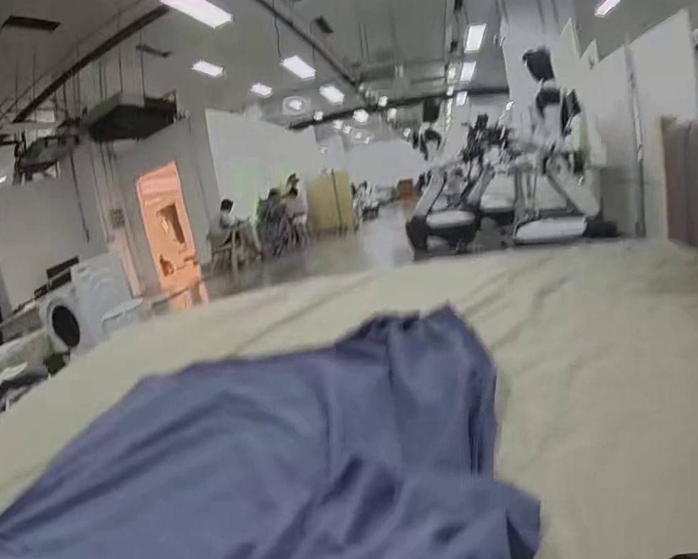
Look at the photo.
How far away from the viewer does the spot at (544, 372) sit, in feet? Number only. 1.2
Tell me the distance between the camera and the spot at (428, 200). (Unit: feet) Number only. 13.6
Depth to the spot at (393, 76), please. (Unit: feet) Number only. 26.4
